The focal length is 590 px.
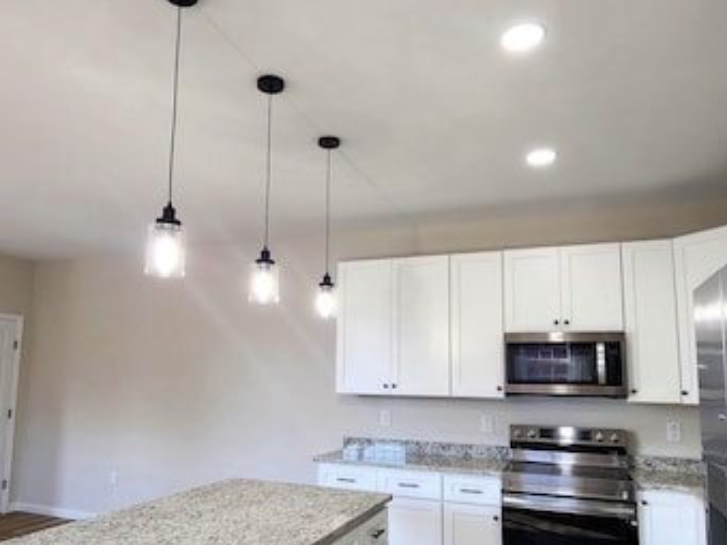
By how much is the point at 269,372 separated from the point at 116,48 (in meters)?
3.20

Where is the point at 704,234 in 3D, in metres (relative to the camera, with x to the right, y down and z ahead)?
(1.95, -0.20, 3.57)

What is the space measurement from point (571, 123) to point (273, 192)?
182cm

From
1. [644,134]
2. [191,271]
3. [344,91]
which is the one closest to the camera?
[344,91]

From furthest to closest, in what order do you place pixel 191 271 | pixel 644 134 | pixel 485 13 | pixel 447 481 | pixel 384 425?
pixel 191 271, pixel 384 425, pixel 447 481, pixel 644 134, pixel 485 13

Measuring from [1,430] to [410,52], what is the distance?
5661 mm

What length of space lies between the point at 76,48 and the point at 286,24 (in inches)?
32.2

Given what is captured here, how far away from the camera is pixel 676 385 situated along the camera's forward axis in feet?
11.8

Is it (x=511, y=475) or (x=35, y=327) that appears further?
(x=35, y=327)

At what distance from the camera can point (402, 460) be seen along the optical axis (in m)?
3.98

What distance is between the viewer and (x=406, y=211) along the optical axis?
432 cm

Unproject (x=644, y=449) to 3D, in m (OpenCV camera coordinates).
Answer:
(1.80, 1.15, 3.88)

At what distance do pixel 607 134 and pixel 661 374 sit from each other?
155 cm

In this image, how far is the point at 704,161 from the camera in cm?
339

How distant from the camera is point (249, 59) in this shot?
2.29 metres

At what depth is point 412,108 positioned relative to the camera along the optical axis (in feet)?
8.94

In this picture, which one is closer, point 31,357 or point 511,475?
point 511,475

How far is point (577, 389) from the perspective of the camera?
375 centimetres

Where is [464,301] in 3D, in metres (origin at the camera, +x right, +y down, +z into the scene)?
(0.68, 0.21, 4.12)

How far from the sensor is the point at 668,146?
3190 millimetres

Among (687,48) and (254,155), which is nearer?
(687,48)

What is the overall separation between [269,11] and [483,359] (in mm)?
2725

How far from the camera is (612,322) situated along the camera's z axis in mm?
3785
